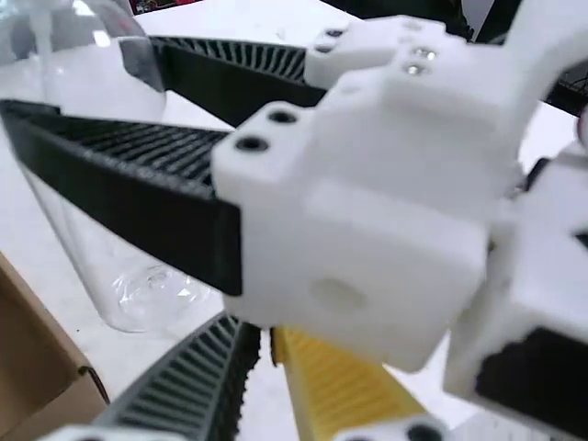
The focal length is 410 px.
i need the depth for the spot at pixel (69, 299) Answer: About 243 millimetres
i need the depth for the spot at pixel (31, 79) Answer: About 104 millimetres
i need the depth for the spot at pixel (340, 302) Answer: About 87 millimetres
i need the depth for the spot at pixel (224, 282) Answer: About 89 millimetres
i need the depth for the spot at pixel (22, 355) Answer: About 219 millimetres
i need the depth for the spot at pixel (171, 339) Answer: About 236 millimetres
